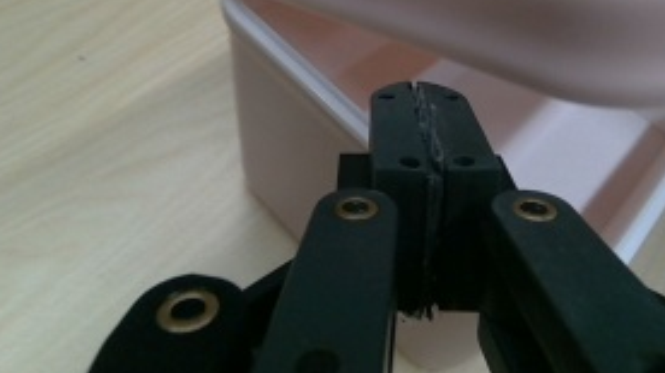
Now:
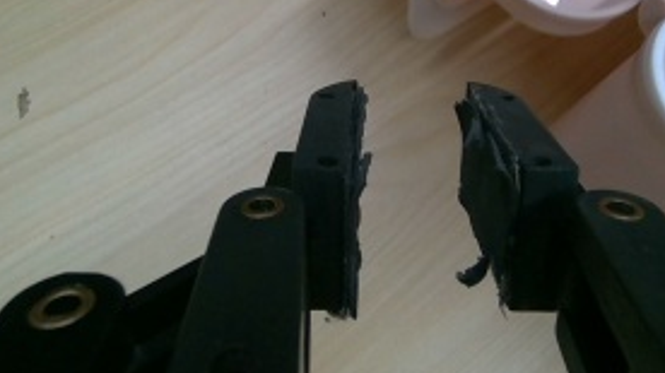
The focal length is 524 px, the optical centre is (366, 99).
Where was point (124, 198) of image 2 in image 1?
out of view
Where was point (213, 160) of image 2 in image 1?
out of view
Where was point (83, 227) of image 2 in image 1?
out of view
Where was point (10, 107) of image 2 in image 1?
out of view
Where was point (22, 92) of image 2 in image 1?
out of view
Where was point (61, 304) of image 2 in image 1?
on the gripper
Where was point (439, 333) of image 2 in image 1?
hidden
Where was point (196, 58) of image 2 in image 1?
out of view
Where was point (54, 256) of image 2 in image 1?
out of view
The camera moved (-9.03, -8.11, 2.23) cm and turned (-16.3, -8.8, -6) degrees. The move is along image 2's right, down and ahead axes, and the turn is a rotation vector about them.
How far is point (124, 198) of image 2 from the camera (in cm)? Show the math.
Match in image 1: out of view, so can't triangulate
Estimated depth ≈ 24.7 cm
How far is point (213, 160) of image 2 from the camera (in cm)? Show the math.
Match in image 1: out of view, so can't triangulate
Estimated depth ≈ 25.6 cm
